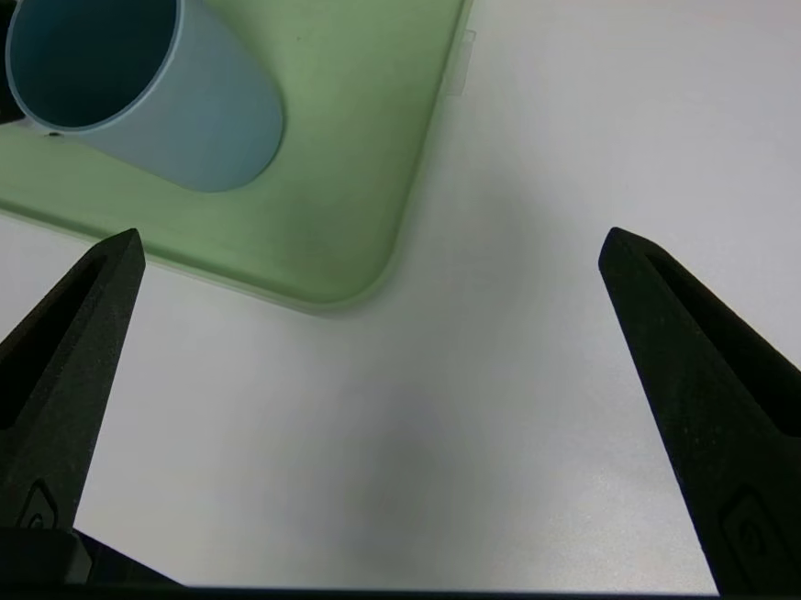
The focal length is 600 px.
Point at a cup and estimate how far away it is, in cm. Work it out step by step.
Location: (95, 0)
Edges: (70, 137), (215, 15)
Size in the image = sqrt((215 - 70)^2 + (137 - 15)^2) = 189 px
Real size: about 6.5 cm
Depth = focal length * real size / size in the image = 600 * 6.5 / 189 = 20.6 cm
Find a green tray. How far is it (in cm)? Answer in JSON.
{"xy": [348, 25], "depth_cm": 28.5}
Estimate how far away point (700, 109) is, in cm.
23.5
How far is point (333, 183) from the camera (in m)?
0.278
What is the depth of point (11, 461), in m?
0.069
